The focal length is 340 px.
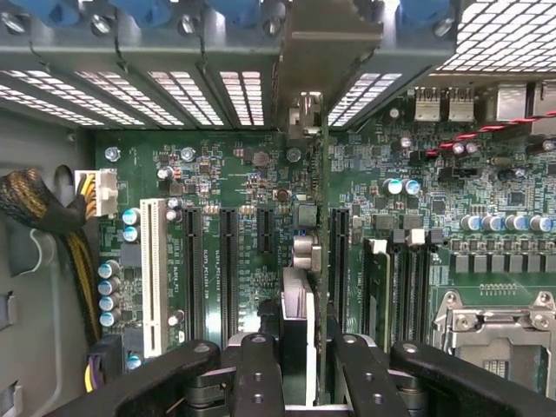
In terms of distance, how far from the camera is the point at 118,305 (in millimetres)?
192

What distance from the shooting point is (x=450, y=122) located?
189 millimetres

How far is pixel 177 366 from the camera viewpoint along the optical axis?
0.300ft

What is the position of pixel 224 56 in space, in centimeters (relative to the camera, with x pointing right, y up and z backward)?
(-1.3, 3.9, -8.5)

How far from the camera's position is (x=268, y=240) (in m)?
0.19

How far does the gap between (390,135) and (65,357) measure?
208 mm

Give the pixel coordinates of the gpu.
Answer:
(300, 261)

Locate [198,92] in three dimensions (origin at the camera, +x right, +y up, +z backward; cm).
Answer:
(-2.7, 4.1, -11.6)

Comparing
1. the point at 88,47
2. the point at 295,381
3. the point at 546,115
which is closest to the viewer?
the point at 88,47

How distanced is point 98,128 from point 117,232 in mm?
57

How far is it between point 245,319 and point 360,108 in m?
0.13

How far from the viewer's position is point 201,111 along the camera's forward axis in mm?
147

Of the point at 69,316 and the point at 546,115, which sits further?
the point at 69,316

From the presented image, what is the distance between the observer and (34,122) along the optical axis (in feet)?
0.49

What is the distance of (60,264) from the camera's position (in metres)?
0.17

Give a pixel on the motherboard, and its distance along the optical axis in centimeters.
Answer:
(227,186), 19.0 centimeters

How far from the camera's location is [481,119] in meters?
0.17

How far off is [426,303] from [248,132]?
0.14 m

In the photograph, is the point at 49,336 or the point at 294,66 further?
the point at 49,336
